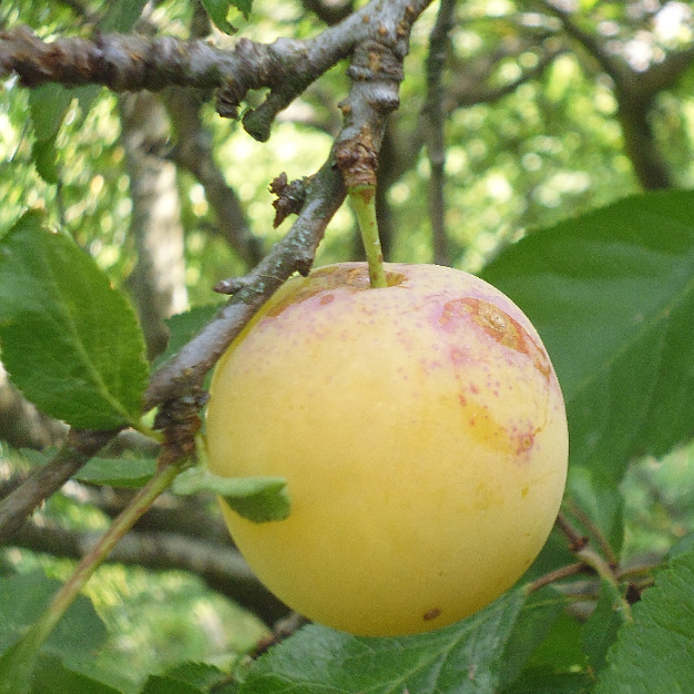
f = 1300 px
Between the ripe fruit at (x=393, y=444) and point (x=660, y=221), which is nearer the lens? ripe fruit at (x=393, y=444)
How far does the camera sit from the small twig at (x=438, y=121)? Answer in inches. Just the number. 9.6
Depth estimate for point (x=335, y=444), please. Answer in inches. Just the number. 5.6
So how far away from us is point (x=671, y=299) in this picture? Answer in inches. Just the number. 8.6
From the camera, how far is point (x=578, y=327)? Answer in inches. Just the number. 8.6
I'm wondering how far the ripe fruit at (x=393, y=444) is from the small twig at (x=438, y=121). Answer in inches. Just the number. 4.5
